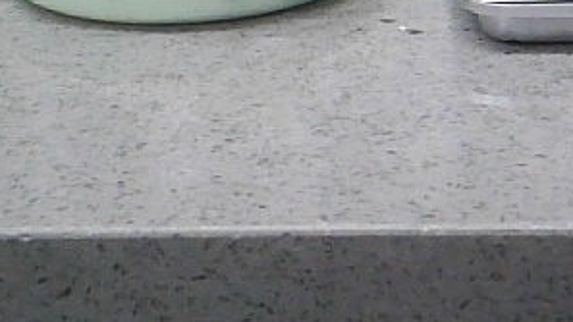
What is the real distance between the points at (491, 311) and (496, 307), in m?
0.002
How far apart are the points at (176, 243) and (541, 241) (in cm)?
10.0
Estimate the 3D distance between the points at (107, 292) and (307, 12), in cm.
18.5
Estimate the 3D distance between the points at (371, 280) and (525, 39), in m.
0.142
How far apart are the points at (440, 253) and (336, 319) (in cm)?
3.6
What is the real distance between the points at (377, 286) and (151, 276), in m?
0.062
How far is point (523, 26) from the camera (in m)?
0.364
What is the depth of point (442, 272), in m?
0.263
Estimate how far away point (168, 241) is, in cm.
25.9
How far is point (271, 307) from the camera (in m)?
0.267
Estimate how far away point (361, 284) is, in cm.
26.4
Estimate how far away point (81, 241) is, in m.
0.260
